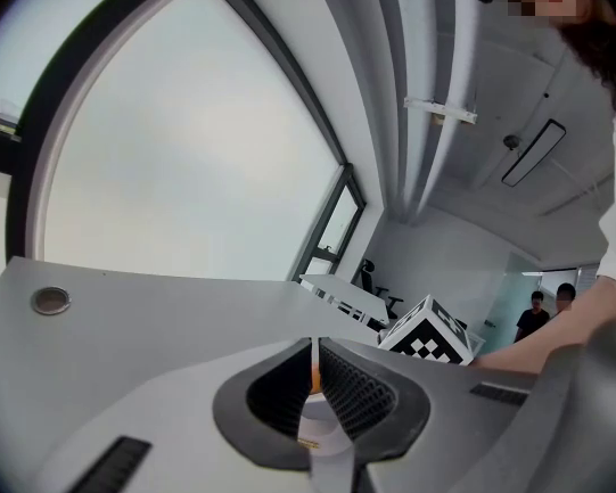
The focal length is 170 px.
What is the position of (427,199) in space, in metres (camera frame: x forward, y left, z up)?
(1.746, -1.414, 0.573)

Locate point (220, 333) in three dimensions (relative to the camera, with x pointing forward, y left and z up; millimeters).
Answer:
(272, 160, -154)

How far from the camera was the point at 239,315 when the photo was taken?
0.354 m

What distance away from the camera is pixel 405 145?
1263 mm

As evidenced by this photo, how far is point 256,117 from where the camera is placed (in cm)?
70.9

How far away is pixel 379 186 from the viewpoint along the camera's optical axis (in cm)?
157.5

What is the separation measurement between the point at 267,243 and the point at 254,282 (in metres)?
0.599

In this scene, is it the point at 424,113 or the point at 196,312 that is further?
the point at 424,113

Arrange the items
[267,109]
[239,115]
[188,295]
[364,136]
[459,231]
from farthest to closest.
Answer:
1. [459,231]
2. [364,136]
3. [267,109]
4. [239,115]
5. [188,295]

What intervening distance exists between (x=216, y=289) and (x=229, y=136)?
655mm

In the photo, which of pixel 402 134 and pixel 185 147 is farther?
pixel 402 134

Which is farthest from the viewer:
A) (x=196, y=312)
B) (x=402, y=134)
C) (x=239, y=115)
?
(x=402, y=134)

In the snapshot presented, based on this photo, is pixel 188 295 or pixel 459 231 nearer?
pixel 188 295

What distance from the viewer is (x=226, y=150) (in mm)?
676

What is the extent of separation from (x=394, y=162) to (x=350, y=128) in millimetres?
700

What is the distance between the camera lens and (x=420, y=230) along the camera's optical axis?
268.1cm

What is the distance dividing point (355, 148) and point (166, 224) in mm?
1289

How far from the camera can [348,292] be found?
122.9 centimetres

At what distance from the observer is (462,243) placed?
2.316m

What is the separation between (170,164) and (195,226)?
28.5cm

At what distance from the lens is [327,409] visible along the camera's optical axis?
19.1 centimetres

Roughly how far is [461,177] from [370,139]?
2816 millimetres

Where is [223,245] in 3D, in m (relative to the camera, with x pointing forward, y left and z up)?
(0.880, 0.454, 0.009)
